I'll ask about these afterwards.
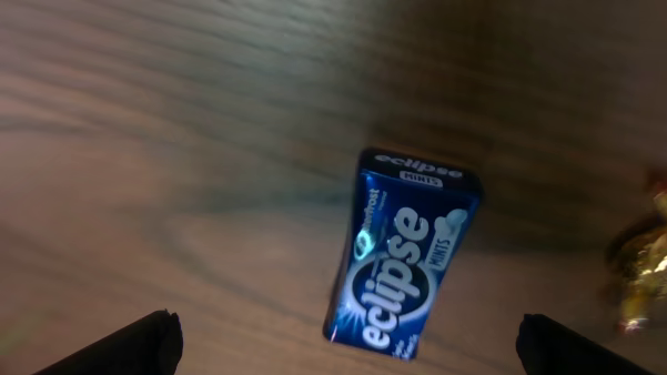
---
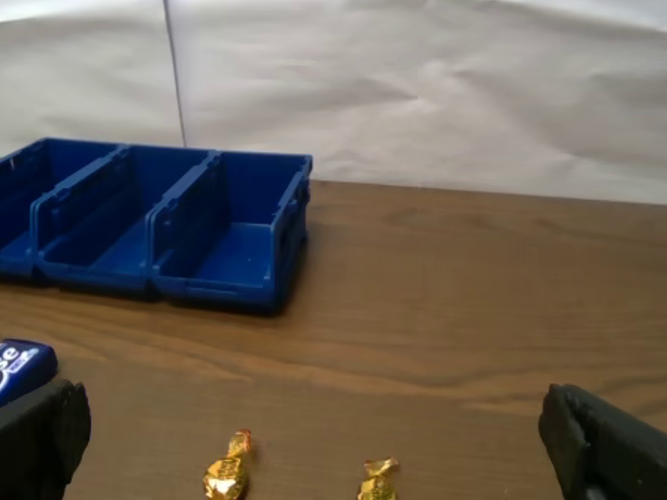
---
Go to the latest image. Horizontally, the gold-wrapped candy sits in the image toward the left.
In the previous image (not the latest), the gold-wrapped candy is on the right.
